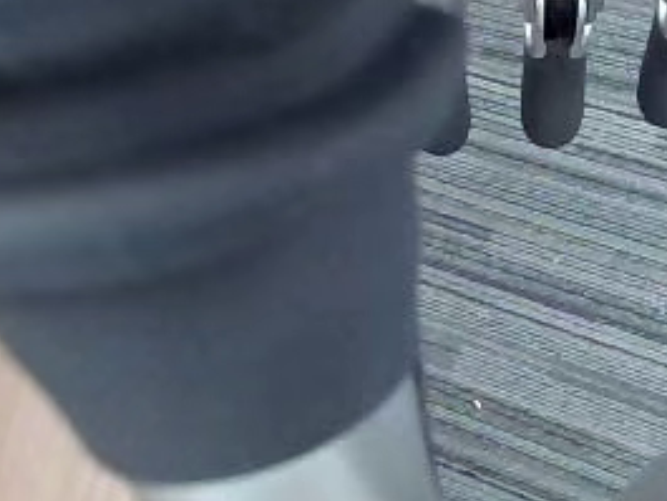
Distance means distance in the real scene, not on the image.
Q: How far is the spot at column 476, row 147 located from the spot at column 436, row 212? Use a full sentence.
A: In the real scene, the spot at column 476, row 147 and the spot at column 436, row 212 are separated by 6.2 centimetres, point to point.
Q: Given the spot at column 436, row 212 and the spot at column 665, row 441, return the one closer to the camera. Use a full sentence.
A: Comparing how far the spot at column 436, row 212 and the spot at column 665, row 441 are from the camera, the nearer is the spot at column 665, row 441.
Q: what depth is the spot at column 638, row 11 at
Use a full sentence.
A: The spot at column 638, row 11 sits 57.0 centimetres from the camera.
